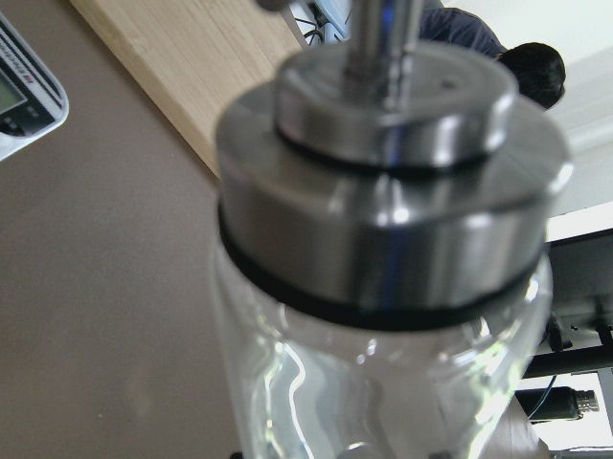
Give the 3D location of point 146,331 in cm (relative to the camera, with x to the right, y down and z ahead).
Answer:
(-9.5, 6.1, 26.1)

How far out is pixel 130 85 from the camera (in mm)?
306

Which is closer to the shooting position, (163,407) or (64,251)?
(64,251)

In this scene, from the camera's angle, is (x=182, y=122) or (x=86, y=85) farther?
(x=182, y=122)

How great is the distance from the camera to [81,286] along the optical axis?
9.32 inches

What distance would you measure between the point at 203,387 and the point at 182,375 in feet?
0.060

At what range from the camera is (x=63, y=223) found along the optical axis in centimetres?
23.8

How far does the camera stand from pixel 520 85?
4.012 feet

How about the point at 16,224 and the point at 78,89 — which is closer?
the point at 16,224

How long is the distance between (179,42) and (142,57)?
4.6 centimetres

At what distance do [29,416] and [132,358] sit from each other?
58 millimetres

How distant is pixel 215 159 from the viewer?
34.0 cm

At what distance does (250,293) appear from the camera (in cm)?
32.6

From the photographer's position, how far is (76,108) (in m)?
0.265

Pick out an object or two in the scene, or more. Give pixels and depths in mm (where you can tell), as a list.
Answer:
- scale [21,92]: 218 mm
- bottle [383,288]

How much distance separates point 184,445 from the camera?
259mm

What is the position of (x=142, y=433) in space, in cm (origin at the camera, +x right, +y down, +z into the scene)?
(-9.0, 11.2, 24.0)

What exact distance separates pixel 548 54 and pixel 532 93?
10.8cm
